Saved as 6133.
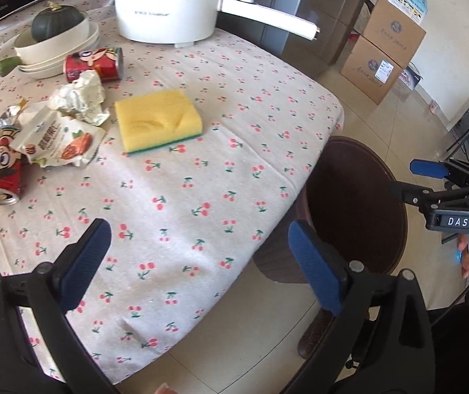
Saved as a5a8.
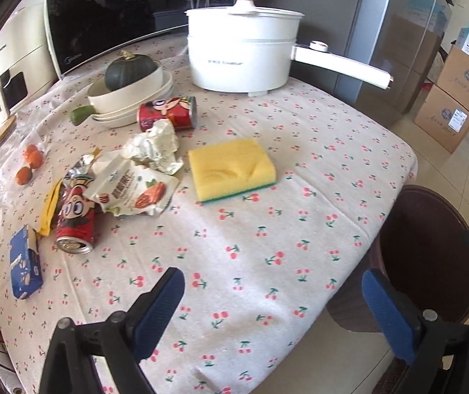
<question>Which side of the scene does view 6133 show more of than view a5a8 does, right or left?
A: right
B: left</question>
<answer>A</answer>
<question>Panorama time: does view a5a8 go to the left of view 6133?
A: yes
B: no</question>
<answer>A</answer>
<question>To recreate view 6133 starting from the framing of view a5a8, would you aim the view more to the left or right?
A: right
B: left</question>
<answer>A</answer>
